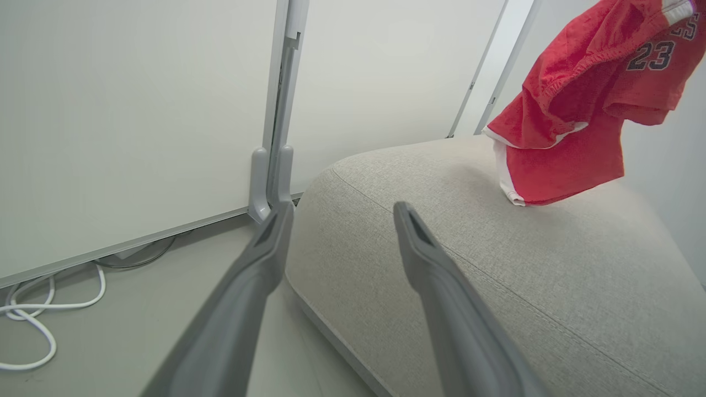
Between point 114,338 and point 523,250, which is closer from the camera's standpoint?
point 523,250

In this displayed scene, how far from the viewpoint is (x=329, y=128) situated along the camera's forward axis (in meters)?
0.78

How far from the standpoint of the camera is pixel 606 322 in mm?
231

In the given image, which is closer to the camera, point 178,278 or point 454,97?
point 178,278

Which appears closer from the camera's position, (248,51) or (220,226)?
(248,51)

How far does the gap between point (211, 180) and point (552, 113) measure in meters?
0.62

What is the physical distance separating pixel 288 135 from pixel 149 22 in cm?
35.5

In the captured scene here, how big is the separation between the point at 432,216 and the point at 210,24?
0.47m

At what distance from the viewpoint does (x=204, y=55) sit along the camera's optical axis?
45.8 centimetres

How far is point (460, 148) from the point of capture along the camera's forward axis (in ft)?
1.72

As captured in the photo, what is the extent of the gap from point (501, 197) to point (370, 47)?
55.5 centimetres

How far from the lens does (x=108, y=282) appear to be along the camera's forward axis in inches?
20.17

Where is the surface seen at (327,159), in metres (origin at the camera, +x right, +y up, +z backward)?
(-0.078, 0.095, -0.847)

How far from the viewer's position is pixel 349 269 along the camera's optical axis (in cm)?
36.1

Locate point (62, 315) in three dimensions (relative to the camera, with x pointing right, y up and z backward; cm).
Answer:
(-50.9, -22.0, -43.9)

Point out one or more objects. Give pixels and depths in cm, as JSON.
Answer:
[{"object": "woven seat", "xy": [497, 275], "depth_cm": 26.9}, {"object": "garment", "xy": [573, 116], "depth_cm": 31.1}]

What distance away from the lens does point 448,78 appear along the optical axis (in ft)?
3.59

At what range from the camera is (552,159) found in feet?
1.15
